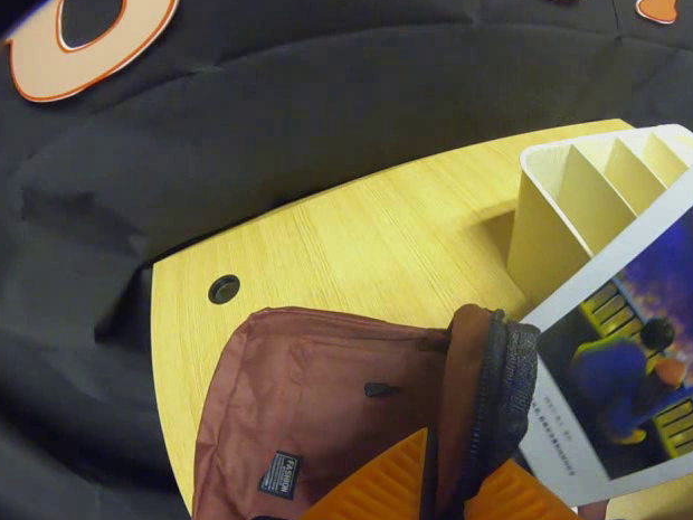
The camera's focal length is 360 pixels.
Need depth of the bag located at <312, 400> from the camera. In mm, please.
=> 297 millimetres
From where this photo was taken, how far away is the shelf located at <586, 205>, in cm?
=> 35.0 centimetres
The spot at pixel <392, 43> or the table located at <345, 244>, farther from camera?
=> The table located at <345, 244>
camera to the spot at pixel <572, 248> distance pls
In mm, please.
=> 284 millimetres
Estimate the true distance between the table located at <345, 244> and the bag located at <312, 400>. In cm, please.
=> 30.0 centimetres
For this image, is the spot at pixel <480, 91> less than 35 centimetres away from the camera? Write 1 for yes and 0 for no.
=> 0
